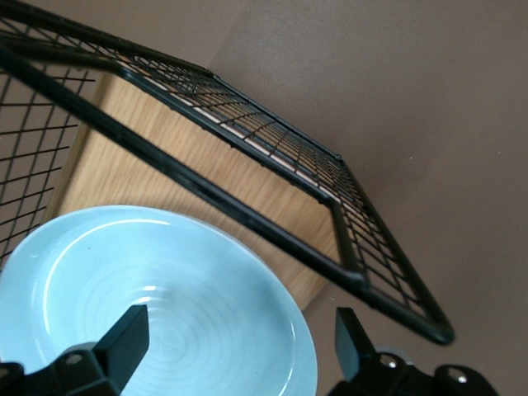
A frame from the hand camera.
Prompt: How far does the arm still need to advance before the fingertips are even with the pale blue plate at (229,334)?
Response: 1.4 centimeters

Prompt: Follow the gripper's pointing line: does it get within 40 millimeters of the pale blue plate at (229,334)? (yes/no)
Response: yes

